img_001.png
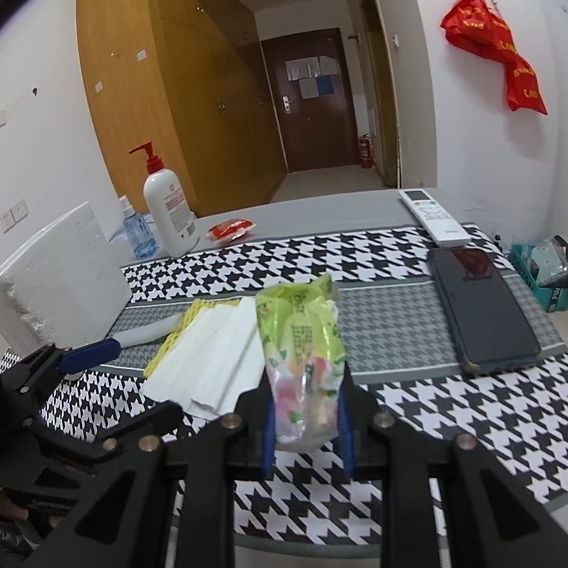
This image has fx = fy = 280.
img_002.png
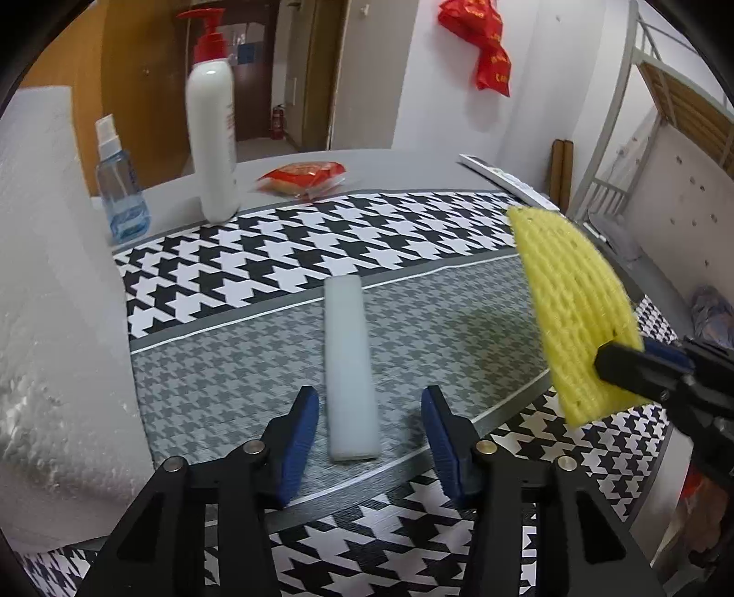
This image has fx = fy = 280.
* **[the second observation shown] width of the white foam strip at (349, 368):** 2.3 centimetres.
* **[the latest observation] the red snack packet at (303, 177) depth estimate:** 24.4 centimetres.
